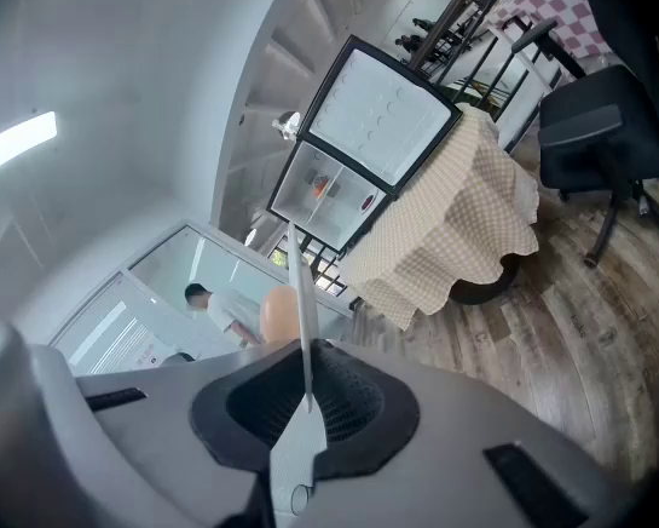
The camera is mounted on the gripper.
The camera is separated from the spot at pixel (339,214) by 1.1 m.
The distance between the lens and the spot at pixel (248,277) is 2.0 m.
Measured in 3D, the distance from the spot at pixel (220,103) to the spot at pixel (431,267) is 2.0 m.
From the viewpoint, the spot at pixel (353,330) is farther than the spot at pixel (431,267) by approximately 1.5 m.
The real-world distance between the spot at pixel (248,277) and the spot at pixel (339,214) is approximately 1.4 m.
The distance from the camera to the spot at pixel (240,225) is 4.3 m.
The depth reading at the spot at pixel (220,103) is 1.1 m.
